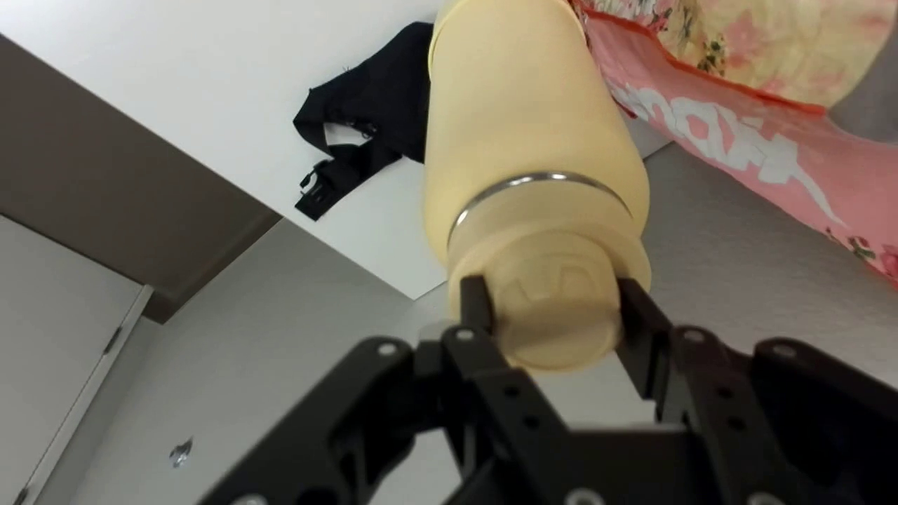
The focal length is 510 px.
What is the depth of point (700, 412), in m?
0.091
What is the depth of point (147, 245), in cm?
200.5
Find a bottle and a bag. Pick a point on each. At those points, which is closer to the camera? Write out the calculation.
Bottle: at (526, 105), depth ≈ 19.2 cm
Bag: at (744, 141), depth ≈ 34.1 cm
Depths: 19.2 < 34.1
Closer: bottle
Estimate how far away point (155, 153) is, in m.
1.705
